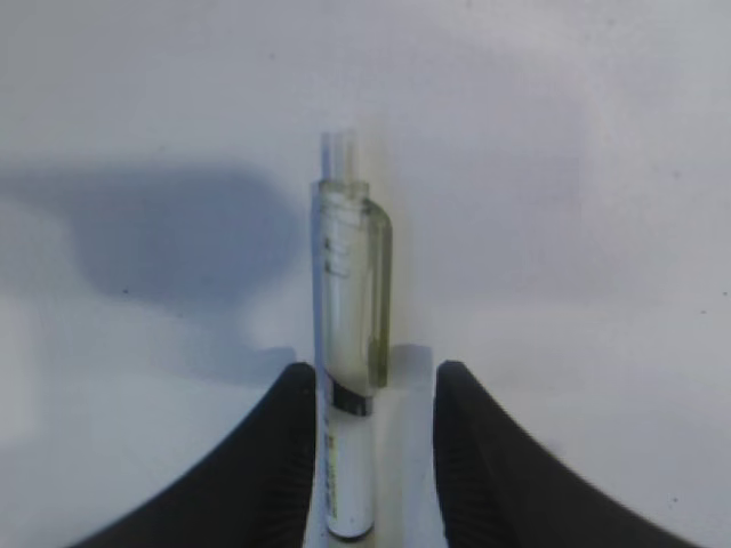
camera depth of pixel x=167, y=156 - 12cm.
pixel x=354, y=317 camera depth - 12cm.
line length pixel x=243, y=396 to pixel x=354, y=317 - 4cm.
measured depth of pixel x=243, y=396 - 13cm.
